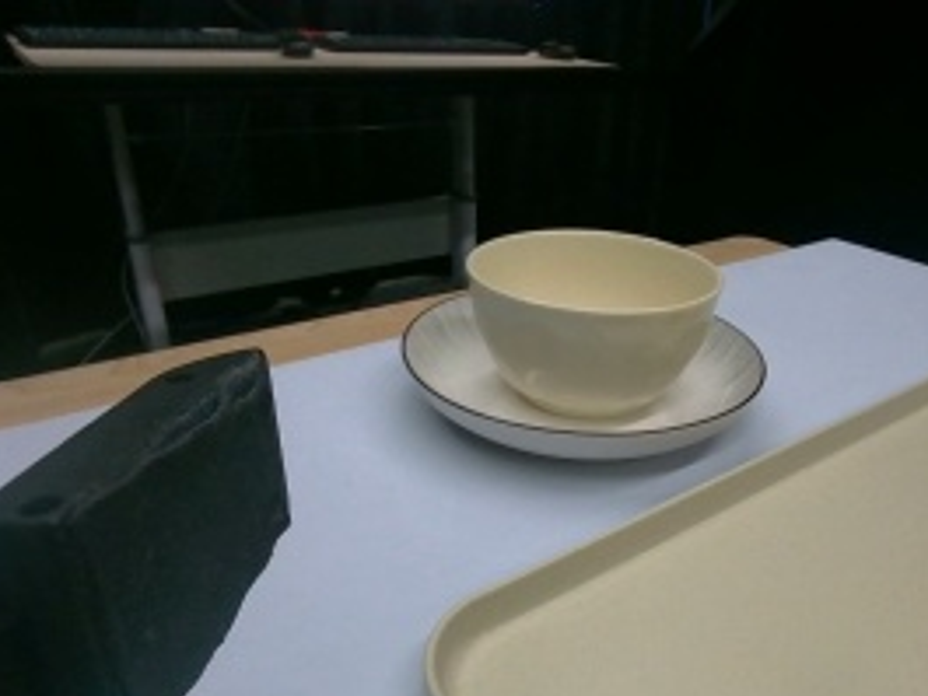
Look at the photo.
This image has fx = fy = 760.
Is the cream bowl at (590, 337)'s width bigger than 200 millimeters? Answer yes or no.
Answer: No
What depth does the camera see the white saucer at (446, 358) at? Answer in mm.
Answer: 404 millimeters
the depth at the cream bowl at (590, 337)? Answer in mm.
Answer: 318 millimeters
